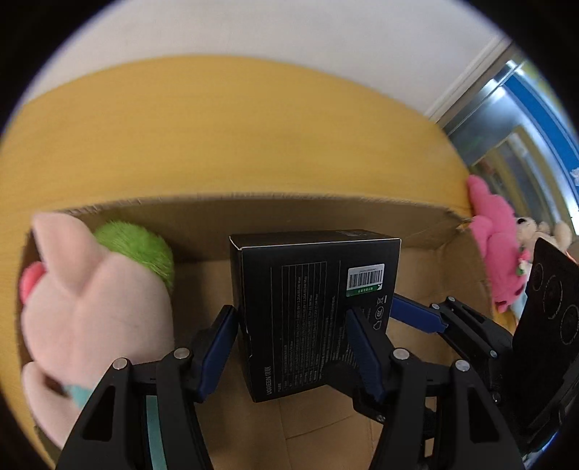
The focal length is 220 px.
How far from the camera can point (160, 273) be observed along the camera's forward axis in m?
0.120

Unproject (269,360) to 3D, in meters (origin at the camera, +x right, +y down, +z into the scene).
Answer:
(-0.012, 0.057, 0.105)

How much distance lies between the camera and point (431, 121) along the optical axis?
582 mm

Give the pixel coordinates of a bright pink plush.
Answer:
(495,249)

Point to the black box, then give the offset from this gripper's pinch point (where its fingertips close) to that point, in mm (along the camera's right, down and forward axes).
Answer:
(315, 307), offset (12, -6, -22)

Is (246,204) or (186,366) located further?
(246,204)

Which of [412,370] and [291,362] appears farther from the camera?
[291,362]

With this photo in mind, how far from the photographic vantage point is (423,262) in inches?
10.09

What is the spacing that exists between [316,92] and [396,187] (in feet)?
0.804

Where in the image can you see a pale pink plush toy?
[90, 307]

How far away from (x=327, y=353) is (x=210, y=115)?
11.65 inches

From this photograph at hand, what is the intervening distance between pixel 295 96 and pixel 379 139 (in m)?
0.169

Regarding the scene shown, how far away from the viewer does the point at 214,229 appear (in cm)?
13.6

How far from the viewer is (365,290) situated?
119 millimetres

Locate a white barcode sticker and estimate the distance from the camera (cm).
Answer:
(366, 279), 11.8 cm

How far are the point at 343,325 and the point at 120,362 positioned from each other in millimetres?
113

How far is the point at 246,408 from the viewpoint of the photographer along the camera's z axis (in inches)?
5.43

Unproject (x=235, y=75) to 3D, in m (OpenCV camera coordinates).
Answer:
(-0.102, -0.319, 0.301)

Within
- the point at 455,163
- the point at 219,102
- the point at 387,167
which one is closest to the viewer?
the point at 219,102

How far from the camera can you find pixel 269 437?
133 millimetres

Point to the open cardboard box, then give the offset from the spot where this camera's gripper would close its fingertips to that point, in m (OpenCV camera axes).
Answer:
(252, 214), offset (-0.023, -0.057, 0.001)

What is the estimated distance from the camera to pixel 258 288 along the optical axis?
98 millimetres
